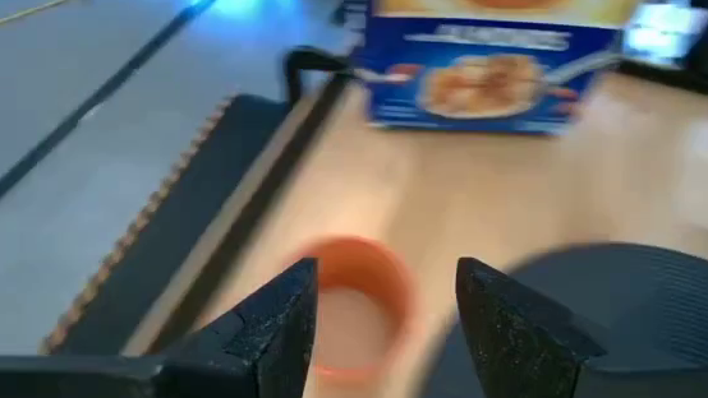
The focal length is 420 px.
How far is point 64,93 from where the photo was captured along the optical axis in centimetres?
164.2

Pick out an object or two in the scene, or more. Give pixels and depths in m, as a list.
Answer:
- cup (354, 305): 0.325 m

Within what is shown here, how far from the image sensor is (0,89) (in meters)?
1.64

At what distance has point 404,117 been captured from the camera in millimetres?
422

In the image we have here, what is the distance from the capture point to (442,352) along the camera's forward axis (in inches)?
11.96

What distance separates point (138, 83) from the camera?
1682mm

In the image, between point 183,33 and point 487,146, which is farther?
point 183,33

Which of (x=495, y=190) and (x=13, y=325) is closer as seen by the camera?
(x=495, y=190)

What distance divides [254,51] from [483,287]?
193.9 cm

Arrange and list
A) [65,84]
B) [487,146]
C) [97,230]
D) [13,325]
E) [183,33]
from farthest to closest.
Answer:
[183,33], [65,84], [97,230], [13,325], [487,146]

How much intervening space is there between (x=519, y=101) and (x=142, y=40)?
76.59 inches

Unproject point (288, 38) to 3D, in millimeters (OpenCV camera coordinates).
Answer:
(-305, -740, 1902)

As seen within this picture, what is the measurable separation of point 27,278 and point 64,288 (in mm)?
125

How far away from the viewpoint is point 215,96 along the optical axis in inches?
65.16

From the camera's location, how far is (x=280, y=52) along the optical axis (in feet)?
6.05

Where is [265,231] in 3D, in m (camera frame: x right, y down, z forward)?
(-0.078, 0.029, 0.361)

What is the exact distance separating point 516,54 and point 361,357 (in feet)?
0.95

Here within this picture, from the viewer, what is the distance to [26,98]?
5.302 ft
